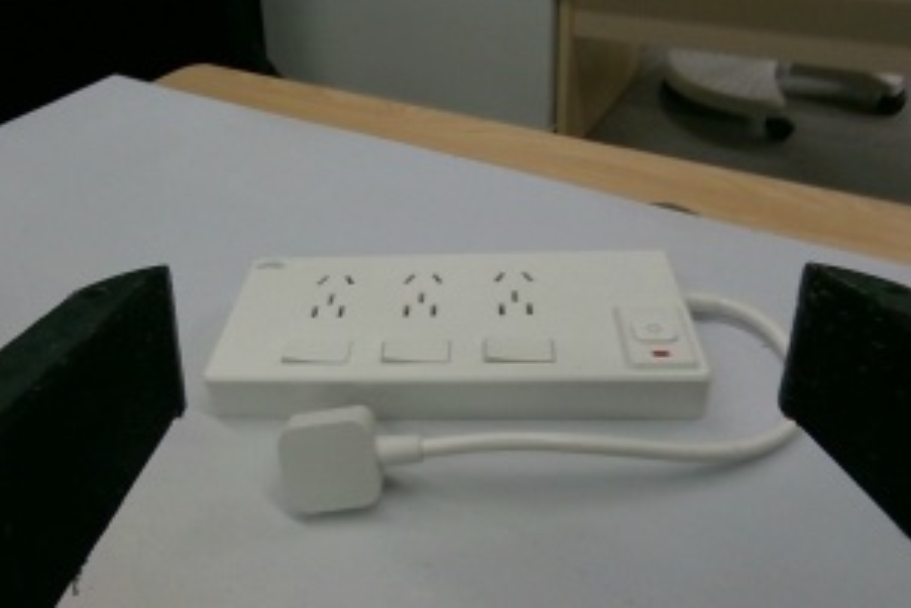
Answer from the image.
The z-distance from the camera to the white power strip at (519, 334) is 28.9 cm.
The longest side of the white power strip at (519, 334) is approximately 20.8 cm.
